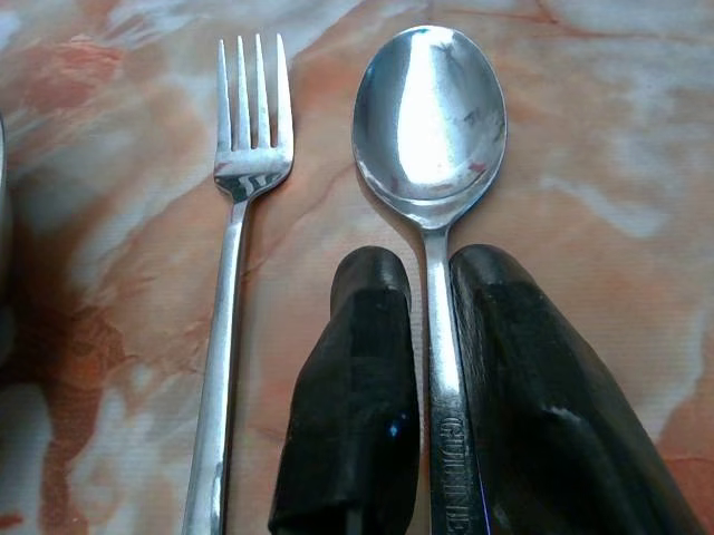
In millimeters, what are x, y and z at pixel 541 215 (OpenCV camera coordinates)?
(47, -12, 119)

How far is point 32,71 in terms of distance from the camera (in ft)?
0.568

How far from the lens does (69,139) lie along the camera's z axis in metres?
0.152

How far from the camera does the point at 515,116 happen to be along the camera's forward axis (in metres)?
0.135

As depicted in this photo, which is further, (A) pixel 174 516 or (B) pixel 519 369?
(A) pixel 174 516

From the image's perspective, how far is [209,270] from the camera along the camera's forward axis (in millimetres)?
121

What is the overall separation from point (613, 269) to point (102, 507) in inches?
5.07

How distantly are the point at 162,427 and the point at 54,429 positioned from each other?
1.01 inches

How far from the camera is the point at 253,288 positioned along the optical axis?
0.116 meters

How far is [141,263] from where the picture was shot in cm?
12.4

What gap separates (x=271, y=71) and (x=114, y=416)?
117 mm

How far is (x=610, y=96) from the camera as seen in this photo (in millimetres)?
138

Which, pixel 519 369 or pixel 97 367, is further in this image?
pixel 97 367

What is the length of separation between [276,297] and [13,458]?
68 millimetres

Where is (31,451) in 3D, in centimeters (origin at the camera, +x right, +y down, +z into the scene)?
(-7.5, 4.3, 10.2)

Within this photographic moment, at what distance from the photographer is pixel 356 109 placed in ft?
0.464

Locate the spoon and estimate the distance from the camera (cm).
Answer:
(430, 134), 13.0 cm

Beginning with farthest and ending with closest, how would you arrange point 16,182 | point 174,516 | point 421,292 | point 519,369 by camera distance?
point 16,182, point 421,292, point 174,516, point 519,369
